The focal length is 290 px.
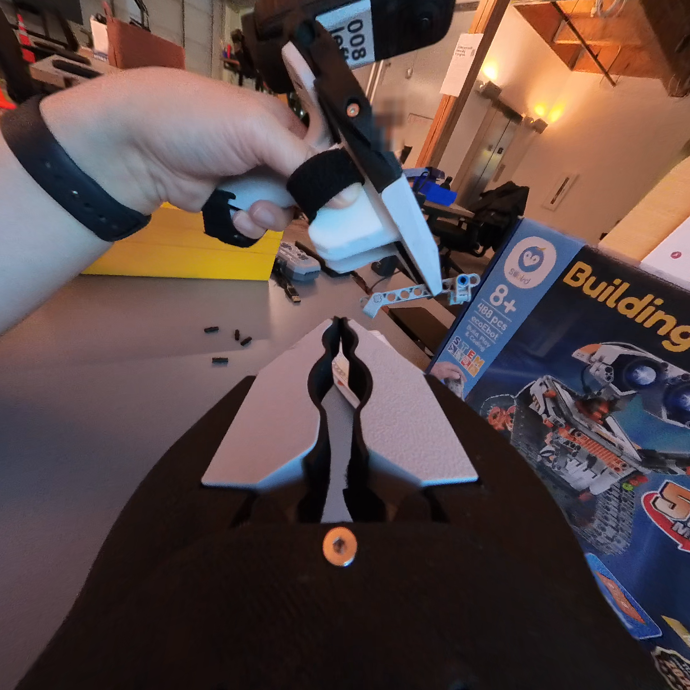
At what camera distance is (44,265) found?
0.161m

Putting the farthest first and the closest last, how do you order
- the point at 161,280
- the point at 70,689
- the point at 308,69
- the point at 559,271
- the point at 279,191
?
the point at 161,280 → the point at 559,271 → the point at 279,191 → the point at 308,69 → the point at 70,689

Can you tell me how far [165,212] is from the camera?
0.347 m

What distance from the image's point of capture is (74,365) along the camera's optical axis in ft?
0.866

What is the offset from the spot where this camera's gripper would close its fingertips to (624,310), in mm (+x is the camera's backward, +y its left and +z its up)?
(-57, -204, 12)

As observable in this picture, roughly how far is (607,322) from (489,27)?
12.302ft

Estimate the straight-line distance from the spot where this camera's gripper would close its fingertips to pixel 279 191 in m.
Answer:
0.093

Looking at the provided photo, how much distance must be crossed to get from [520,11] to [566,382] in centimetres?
709.9

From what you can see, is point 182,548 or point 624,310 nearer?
point 182,548

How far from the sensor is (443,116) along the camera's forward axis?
292.8 cm

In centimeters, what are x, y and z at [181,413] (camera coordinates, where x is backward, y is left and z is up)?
(-25.9, 14.6, -6.2)

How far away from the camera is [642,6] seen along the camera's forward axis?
3.107 meters

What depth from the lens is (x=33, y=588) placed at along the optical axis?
0.510 ft

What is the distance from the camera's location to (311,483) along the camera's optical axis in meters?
0.073

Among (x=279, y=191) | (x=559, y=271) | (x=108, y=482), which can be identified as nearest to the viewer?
(x=279, y=191)

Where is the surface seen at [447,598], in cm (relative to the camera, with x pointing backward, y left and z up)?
(-4.4, -1.6, -3.9)

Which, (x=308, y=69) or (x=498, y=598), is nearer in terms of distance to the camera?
(x=498, y=598)

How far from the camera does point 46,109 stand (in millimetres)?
134

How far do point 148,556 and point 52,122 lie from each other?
191 millimetres

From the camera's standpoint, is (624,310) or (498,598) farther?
(624,310)

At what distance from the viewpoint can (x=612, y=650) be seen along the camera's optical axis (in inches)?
1.66

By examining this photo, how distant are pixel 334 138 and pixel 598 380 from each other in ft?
0.842

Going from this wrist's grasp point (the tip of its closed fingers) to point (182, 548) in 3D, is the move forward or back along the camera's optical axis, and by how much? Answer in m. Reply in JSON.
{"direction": "back", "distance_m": 0.100}

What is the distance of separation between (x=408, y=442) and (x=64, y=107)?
0.206 metres

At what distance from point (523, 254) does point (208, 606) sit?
0.317 meters

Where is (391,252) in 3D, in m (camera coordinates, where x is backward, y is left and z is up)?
(-0.189, -0.030, 0.060)

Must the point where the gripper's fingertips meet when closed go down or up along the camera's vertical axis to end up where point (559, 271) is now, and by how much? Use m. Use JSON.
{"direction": "up", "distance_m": 0.049}
